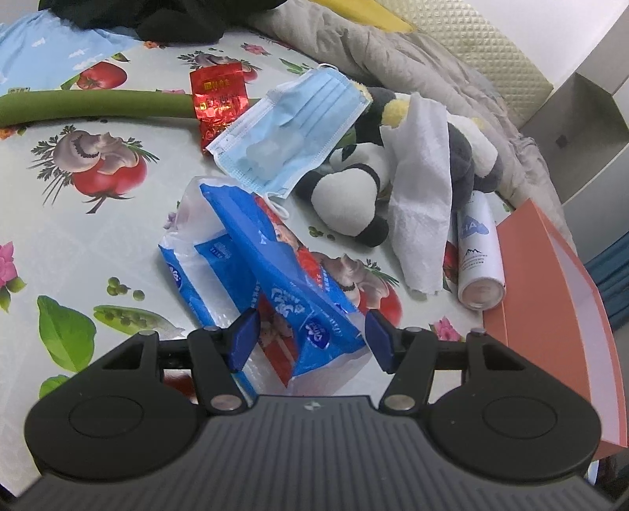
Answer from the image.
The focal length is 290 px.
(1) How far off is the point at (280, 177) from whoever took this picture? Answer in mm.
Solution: About 264 millimetres
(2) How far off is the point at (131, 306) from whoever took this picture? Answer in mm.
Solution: About 151 millimetres
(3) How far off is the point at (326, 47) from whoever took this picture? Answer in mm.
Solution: About 509 millimetres
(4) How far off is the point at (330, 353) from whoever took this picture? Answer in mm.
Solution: About 131 millimetres
